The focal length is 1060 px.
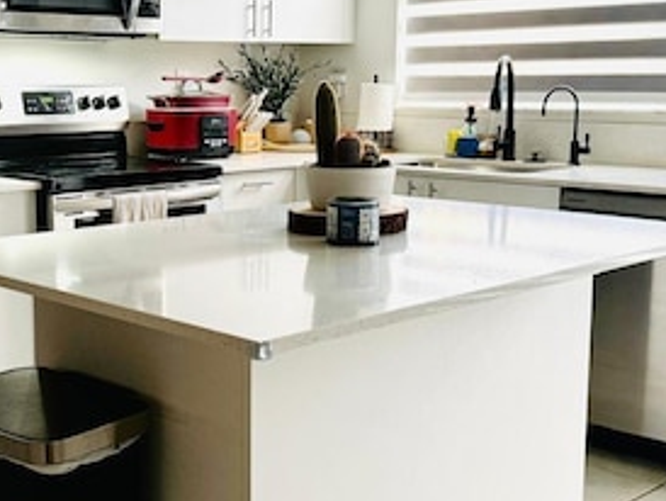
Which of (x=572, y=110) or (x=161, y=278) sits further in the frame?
(x=572, y=110)

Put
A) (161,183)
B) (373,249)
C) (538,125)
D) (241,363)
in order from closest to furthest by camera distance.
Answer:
(241,363), (373,249), (161,183), (538,125)

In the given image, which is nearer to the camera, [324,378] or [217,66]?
[324,378]

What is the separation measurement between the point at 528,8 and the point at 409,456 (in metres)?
2.81

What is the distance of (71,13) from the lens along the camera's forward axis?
377 centimetres

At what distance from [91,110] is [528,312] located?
2.35 meters

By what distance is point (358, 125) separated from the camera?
476cm

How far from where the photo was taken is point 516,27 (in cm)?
456

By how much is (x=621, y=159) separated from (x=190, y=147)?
5.50 feet

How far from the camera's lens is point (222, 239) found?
239 cm

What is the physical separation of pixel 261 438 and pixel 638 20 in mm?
2969

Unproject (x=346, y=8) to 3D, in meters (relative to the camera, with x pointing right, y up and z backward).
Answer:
(0.05, 1.13, -4.96)

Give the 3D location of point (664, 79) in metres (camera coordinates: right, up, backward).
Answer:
(1.24, 0.65, -4.18)

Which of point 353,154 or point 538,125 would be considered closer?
point 353,154

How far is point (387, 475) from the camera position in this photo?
6.95ft

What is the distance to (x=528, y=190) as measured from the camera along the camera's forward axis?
12.5 feet

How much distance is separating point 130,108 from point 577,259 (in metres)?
2.69

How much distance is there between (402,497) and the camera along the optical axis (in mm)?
2166

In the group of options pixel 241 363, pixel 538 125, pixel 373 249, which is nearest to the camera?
pixel 241 363

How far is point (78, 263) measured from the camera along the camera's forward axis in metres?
2.04

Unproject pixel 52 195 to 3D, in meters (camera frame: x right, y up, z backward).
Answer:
(-0.92, 0.18, -3.39)

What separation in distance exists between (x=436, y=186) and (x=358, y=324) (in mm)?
2495

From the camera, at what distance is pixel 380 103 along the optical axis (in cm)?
458
